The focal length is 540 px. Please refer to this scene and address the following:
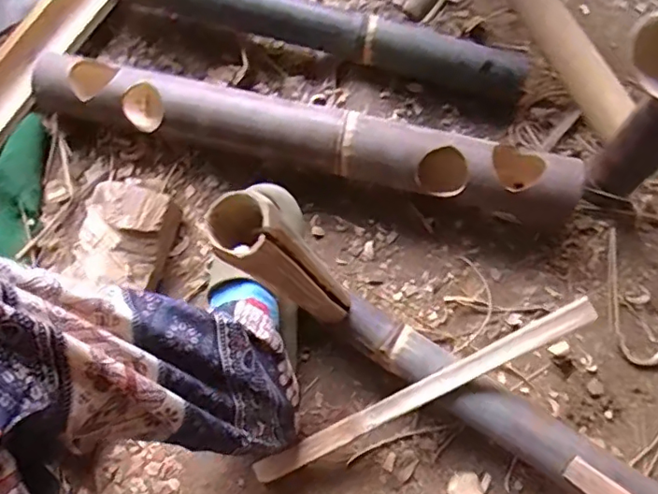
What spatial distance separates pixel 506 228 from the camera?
65.6cm

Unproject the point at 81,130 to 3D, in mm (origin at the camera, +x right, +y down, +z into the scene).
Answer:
(-325, -153, 724)

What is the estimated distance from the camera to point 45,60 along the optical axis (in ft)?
2.316

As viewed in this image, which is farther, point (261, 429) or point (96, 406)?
point (261, 429)

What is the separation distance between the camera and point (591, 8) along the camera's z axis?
0.732 metres

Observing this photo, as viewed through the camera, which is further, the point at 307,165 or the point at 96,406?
the point at 307,165

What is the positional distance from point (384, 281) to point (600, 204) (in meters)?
0.279

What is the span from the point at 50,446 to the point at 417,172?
1.398ft

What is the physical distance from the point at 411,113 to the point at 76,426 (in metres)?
0.521

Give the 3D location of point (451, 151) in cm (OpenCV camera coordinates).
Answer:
(13.5, -10.5, 59.3)

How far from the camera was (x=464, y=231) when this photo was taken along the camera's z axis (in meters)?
0.662

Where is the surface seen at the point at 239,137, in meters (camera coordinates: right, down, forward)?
(-0.102, -0.125, 0.623)

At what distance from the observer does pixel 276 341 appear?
54.5 cm

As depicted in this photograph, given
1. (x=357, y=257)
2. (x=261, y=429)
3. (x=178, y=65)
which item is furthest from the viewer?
(x=178, y=65)

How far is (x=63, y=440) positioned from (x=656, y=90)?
496 mm

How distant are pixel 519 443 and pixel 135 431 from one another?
0.357 m

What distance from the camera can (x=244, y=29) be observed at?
0.714 m

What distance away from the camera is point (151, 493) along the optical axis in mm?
598

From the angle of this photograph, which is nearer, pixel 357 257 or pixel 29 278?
pixel 29 278

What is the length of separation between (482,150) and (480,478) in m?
0.357

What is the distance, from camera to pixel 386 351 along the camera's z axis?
57.1 cm

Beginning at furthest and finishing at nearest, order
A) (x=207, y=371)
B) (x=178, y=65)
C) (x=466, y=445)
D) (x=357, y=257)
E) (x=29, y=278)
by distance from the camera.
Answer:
(x=178, y=65), (x=357, y=257), (x=466, y=445), (x=207, y=371), (x=29, y=278)

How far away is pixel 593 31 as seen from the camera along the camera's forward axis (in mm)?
725
